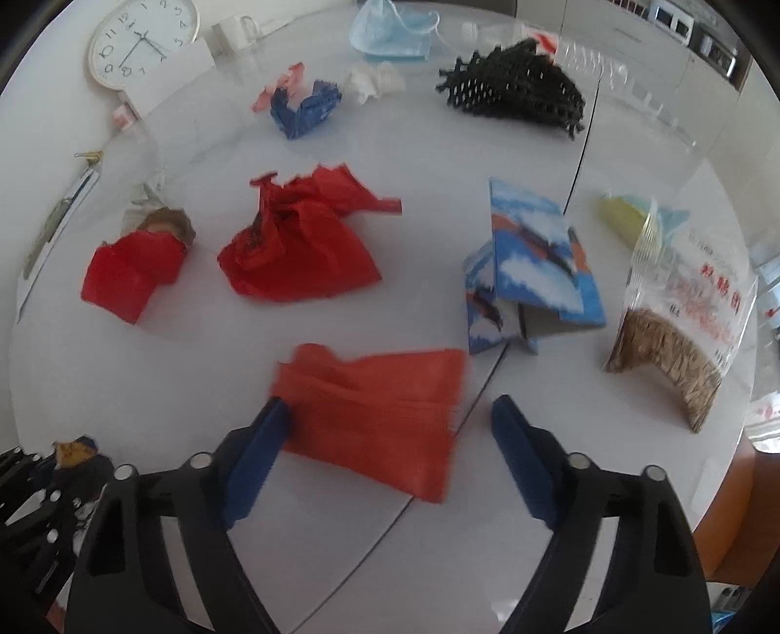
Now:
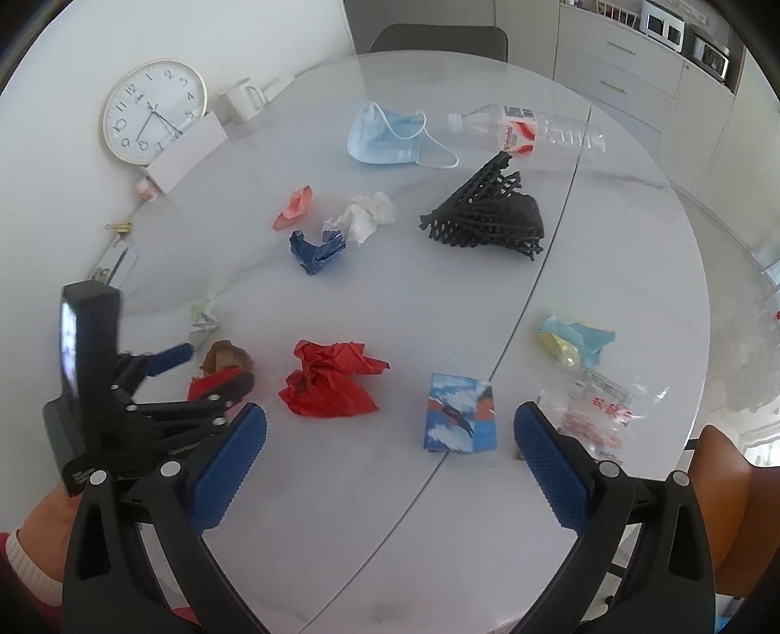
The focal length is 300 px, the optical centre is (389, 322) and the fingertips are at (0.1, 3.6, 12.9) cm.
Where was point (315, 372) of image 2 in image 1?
[278, 210]
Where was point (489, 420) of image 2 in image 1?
[587, 274]
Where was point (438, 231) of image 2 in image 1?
[459, 97]
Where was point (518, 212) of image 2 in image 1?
[556, 76]
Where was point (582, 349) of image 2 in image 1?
[660, 223]
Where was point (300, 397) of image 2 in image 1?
[249, 258]
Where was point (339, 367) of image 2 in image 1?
[320, 193]
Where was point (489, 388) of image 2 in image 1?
[572, 230]
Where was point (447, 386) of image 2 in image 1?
[518, 201]
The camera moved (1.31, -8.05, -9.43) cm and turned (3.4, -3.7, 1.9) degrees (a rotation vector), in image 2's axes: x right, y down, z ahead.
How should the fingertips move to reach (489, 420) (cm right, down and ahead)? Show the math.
Match in image 1: (587, 274)
Lens distortion: too large to triangulate
Depth by eye ≈ 18.3 cm
Right of the camera ≈ 6.6 cm
Down from the camera ≈ 6.5 cm
From the fingertips = (right, down, depth) − fingertips = (6.6, 6.5, 18.3) − (0.1, 3.6, 12.9) = (6.5, 2.9, 5.4) cm
Would closing now pinch that exact spot? no
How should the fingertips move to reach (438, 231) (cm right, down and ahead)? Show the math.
Match in image 1: (459, 97)
Lens distortion: too large to triangulate
Depth by eye ≈ 28.5 cm
Right of the camera ≈ 4.9 cm
Down from the camera ≈ -8.9 cm
From the fingertips = (right, down, depth) − fingertips = (4.9, -8.9, 28.5) − (0.1, 3.6, 12.9) = (4.8, -12.5, 15.6) cm
Would closing now pinch that exact spot? no
